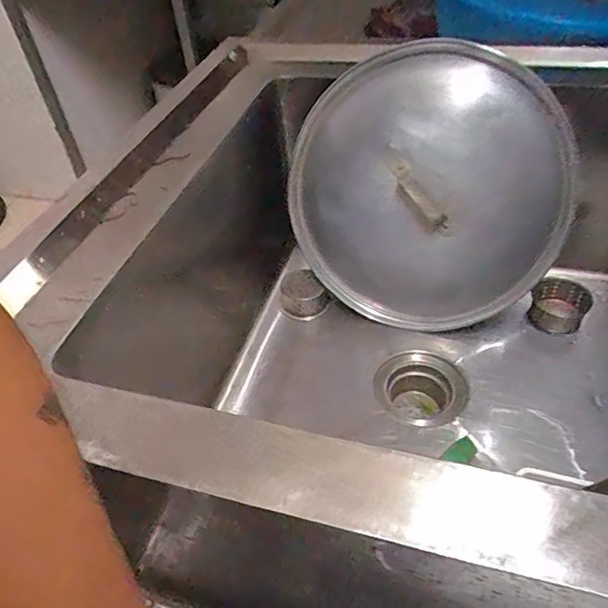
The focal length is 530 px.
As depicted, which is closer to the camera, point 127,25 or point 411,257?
point 411,257

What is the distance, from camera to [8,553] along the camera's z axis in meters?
0.165

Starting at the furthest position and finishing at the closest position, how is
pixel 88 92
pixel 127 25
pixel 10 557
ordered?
pixel 88 92 → pixel 127 25 → pixel 10 557

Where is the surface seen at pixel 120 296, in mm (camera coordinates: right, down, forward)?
(-265, -11, 761)

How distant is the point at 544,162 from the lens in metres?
0.639

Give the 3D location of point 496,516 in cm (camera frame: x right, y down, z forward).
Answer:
(9.6, 10.6, 26.2)

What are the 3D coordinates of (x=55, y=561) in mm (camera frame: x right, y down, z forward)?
(-79, 82, 168)

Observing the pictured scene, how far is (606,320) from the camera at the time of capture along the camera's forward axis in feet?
2.265

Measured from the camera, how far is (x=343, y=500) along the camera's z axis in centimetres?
28.0

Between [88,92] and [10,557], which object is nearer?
[10,557]

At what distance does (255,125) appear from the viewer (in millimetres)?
695

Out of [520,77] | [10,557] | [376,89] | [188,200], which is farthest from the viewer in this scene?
[188,200]

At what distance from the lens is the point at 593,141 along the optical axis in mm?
614

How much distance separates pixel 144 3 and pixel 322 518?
4.643ft

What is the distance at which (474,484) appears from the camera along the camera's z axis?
27.6 cm

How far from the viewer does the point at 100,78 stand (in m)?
1.533

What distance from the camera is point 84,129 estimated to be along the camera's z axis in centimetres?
165.5

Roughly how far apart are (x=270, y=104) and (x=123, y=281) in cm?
32.3

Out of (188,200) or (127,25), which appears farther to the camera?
(127,25)

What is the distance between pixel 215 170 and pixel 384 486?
1.864 ft

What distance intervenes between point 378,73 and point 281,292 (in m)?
0.316

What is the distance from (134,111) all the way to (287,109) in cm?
110.0

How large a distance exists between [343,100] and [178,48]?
2.840 feet
